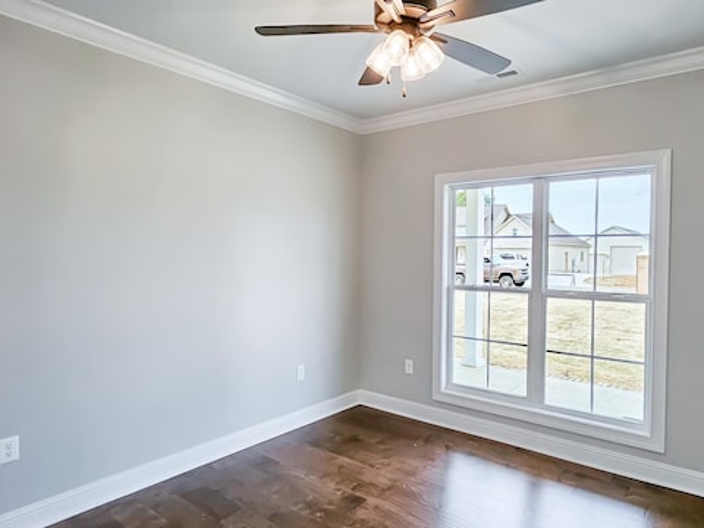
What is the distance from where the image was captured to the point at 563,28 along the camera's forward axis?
2.27 m

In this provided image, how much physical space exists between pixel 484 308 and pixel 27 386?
292cm

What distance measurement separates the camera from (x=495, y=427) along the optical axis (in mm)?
3332

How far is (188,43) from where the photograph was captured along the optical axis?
273 centimetres

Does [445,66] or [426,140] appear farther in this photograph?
[426,140]

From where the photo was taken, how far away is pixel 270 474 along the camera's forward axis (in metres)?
2.92

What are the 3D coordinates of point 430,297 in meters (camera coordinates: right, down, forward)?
(0.67, 0.28, 3.73)

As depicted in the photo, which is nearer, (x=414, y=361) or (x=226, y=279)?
(x=226, y=279)

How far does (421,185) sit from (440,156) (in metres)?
0.29

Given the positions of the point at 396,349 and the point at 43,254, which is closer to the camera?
the point at 43,254

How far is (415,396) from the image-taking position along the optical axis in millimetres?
3836

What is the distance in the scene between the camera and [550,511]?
237 cm

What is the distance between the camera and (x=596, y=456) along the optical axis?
2.84 meters

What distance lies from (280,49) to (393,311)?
7.43 feet

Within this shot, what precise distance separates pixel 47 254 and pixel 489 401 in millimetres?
2969

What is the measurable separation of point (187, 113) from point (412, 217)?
6.14ft

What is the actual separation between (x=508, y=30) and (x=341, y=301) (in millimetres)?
2542

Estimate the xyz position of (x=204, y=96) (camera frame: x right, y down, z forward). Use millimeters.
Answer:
(-956, -1106, 3083)

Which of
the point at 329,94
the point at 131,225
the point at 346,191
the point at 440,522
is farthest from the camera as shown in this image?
the point at 346,191

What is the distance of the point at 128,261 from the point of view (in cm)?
277

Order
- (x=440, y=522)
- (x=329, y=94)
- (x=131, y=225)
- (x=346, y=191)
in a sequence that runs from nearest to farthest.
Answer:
(x=440, y=522), (x=131, y=225), (x=329, y=94), (x=346, y=191)

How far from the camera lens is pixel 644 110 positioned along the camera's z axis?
8.71 feet

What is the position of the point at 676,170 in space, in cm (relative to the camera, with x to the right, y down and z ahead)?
(196, -56, 253)
